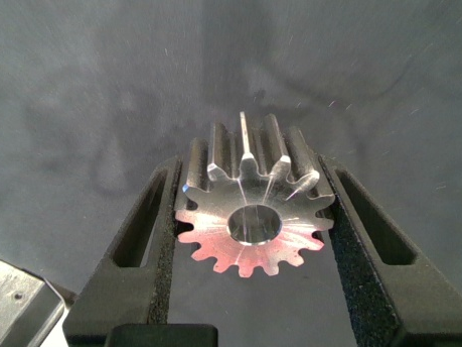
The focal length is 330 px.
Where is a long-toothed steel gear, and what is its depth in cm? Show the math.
Position in the image: (257, 190)
Edges: (184, 192), (333, 198)
Size in the image = √((333 − 184)² + (198 − 192)²) = 149 px
Actual size ≈ 4.3 cm
Depth = focal length × actual size ÷ size in the image = 330 × 4.3 ÷ 149 = 9.5 cm
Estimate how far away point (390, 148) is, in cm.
18.6
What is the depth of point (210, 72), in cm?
16.1
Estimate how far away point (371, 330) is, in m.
0.08
